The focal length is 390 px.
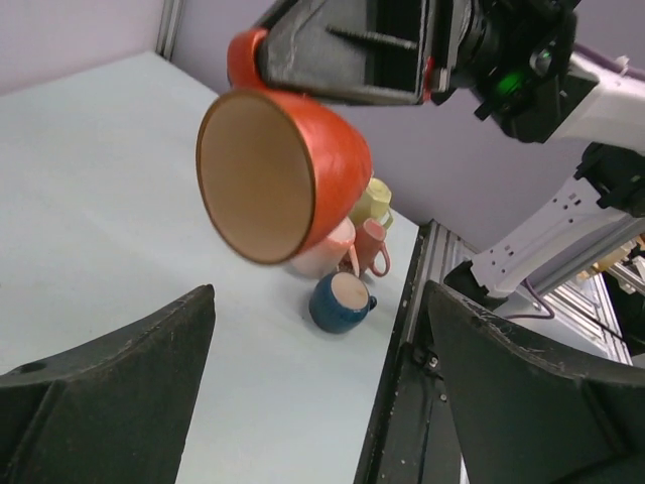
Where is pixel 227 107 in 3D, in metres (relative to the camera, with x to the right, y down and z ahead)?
(-0.035, -0.049, 0.140)

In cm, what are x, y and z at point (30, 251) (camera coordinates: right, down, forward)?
(-34.7, 0.8, 45.9)

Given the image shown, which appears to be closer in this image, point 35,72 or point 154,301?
point 154,301

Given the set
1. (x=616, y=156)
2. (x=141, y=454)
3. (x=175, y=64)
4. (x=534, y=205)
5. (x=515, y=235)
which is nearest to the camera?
(x=141, y=454)

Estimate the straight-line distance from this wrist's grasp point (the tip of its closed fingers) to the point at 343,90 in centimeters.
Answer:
8.7

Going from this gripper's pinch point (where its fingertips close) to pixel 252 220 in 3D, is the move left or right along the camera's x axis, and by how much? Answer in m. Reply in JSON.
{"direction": "left", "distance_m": 0.027}

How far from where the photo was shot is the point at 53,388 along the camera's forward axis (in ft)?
0.200

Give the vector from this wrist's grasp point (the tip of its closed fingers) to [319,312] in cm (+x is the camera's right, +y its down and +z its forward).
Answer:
(-0.7, 7.9, 42.0)

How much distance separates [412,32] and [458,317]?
13.4cm

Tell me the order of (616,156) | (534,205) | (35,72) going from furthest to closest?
(534,205) → (35,72) → (616,156)

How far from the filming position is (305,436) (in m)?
0.471

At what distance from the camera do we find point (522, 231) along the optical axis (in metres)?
0.534

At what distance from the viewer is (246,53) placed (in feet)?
0.460

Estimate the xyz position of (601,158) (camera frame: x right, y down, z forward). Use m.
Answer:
(0.316, -0.099, 0.448)

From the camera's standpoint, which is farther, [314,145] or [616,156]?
[616,156]

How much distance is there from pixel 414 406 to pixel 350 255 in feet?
0.791

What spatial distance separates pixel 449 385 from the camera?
0.402 ft

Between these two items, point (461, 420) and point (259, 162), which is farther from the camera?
point (259, 162)

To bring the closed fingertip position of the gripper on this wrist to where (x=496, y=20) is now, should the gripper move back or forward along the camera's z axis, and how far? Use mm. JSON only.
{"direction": "forward", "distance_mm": 97}

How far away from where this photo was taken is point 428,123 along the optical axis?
0.813 meters

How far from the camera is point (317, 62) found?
6.19 inches

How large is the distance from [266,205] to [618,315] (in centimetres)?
155.7

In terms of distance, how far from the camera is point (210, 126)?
14.8cm

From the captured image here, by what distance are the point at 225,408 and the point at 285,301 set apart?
0.586ft

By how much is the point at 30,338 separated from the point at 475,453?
45.8 centimetres

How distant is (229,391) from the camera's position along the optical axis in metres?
0.462

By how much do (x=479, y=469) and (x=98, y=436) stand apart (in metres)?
0.090
